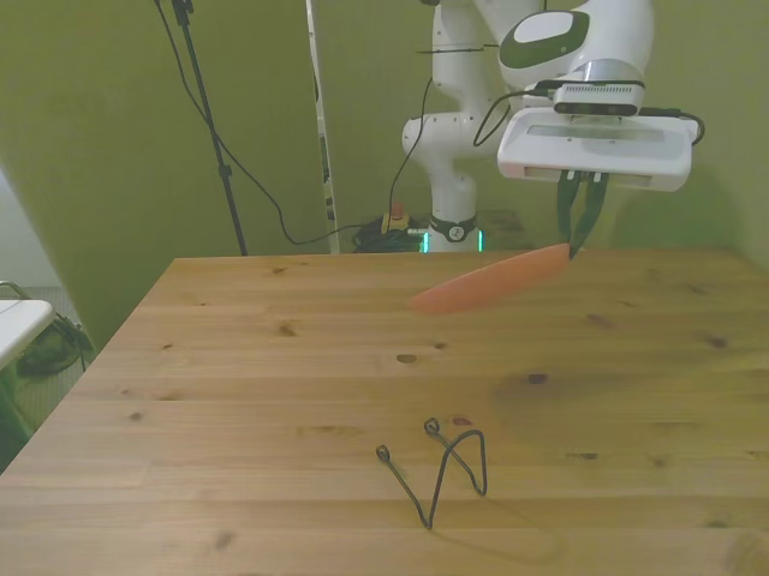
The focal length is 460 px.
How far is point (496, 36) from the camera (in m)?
0.732
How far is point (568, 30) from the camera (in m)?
0.532
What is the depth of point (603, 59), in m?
0.509
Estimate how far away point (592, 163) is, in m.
0.497
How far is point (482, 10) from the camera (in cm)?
71.7
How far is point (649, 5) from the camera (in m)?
0.532
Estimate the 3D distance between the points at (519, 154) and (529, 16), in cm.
18.6
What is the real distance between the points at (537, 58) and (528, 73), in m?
0.021
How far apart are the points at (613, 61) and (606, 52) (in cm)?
1.8
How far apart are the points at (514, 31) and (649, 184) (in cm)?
25.1
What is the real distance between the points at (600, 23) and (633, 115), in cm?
12.2
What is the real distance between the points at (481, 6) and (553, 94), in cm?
28.7
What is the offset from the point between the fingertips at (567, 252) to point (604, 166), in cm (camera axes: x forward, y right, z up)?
0.2, 4.0, 9.2
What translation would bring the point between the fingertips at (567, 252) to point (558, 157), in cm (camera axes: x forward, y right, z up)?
2.3, -0.2, 10.7
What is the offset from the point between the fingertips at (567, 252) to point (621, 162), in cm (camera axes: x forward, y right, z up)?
-0.3, 5.5, 9.4
